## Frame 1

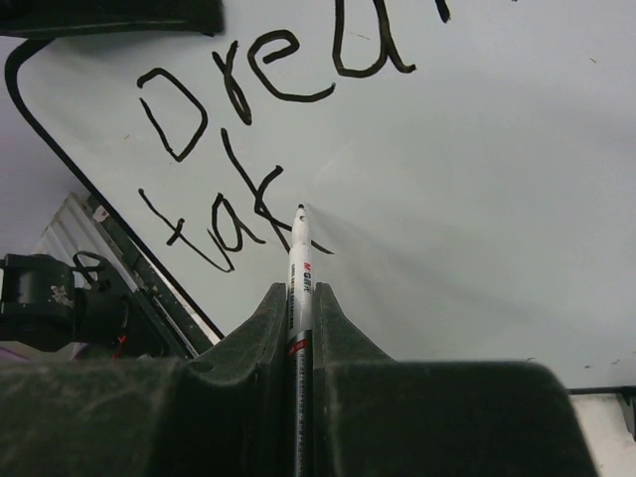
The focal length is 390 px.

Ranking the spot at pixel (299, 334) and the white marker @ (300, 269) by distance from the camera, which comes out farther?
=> The white marker @ (300, 269)
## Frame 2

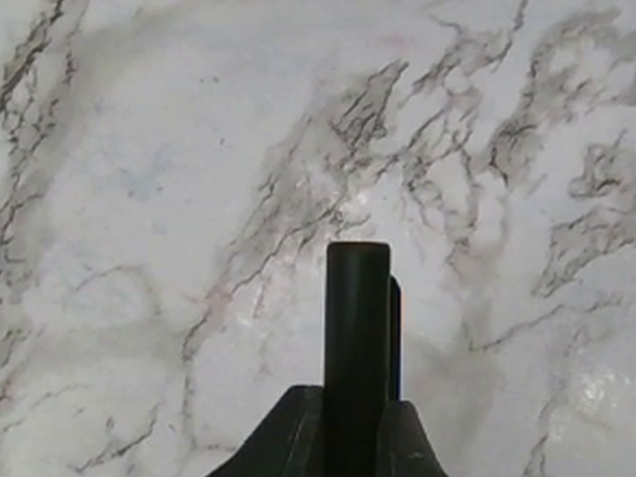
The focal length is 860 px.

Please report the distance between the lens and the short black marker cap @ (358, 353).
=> 14.3 cm
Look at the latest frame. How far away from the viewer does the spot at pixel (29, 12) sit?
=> 32.2 cm
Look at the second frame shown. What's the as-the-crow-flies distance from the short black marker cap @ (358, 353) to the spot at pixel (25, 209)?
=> 19.2 cm
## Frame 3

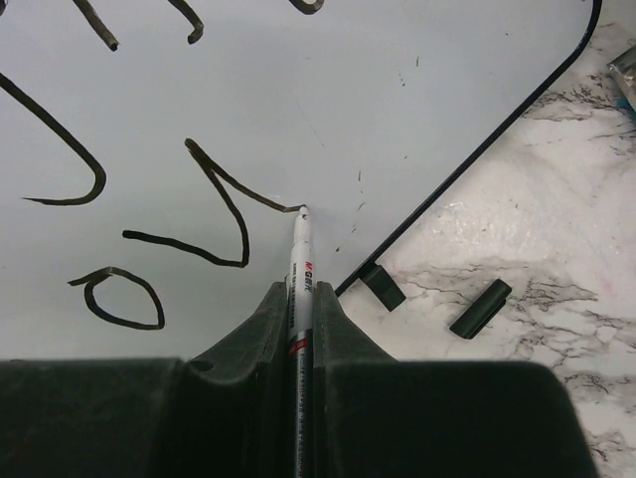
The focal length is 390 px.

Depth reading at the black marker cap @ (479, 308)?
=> 23.0 cm
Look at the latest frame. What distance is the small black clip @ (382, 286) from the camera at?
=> 22.3 cm
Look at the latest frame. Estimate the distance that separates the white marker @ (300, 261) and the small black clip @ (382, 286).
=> 8.3 cm
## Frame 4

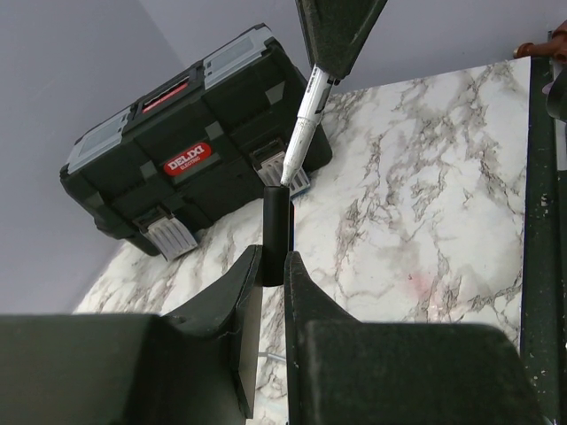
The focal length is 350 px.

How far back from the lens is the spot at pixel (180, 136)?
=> 50.9 cm
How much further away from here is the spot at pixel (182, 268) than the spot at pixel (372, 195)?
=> 9.0 cm
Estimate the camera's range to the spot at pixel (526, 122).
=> 46.0 cm
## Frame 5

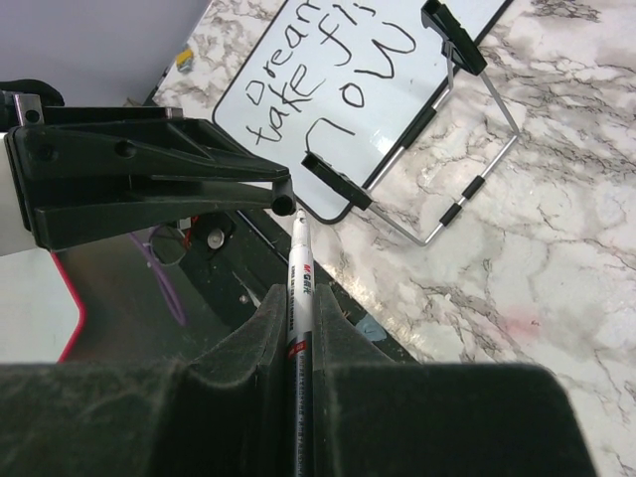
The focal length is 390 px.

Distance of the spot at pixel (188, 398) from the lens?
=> 3.8 cm
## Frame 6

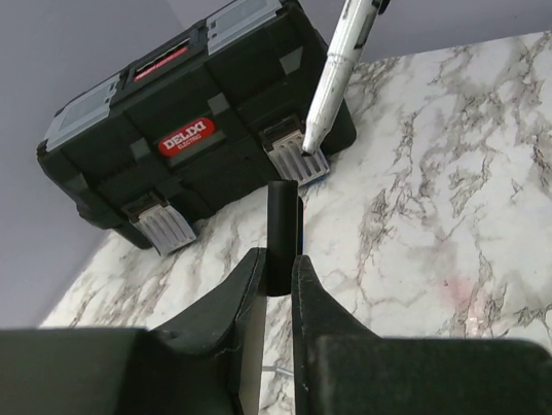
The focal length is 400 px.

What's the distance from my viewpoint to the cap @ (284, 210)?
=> 14.3 cm
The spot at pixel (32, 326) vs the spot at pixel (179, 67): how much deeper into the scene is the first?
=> 16.5 cm
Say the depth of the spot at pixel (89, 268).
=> 71.0 cm
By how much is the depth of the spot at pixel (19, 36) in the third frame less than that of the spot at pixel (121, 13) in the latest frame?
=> 65.9 cm
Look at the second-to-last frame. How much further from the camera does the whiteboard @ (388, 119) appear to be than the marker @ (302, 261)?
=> 31.5 cm
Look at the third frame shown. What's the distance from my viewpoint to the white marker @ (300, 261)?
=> 15.5 cm
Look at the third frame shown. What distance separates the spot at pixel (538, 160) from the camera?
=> 23.6 cm
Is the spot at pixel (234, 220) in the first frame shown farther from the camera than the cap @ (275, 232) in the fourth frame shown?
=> Yes
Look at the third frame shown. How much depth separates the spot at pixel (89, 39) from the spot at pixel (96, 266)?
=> 3.7 cm
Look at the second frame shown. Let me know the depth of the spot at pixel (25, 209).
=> 30.0 cm
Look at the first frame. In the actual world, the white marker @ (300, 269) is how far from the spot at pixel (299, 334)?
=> 3.8 cm
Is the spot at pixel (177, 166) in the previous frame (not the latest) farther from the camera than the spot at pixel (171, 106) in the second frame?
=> No
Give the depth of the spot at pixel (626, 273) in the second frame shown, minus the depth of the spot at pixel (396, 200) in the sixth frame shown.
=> -17.0 cm
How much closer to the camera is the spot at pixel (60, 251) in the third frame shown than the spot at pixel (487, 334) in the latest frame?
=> 18.8 cm
